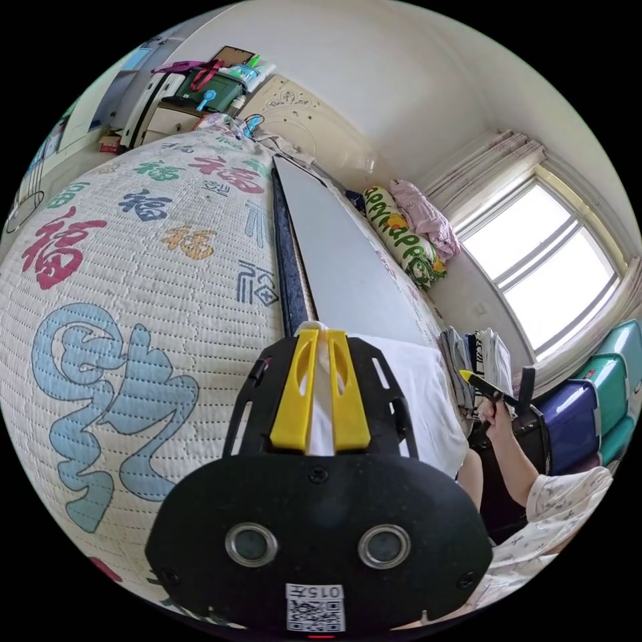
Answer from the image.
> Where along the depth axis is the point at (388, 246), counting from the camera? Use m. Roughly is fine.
1.78 m
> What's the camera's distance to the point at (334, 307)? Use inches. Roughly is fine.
16 in
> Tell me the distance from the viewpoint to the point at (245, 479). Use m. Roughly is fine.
0.04 m
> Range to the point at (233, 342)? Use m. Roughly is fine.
0.23 m
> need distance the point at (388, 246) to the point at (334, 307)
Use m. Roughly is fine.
1.72 m
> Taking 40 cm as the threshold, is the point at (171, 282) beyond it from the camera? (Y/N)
N
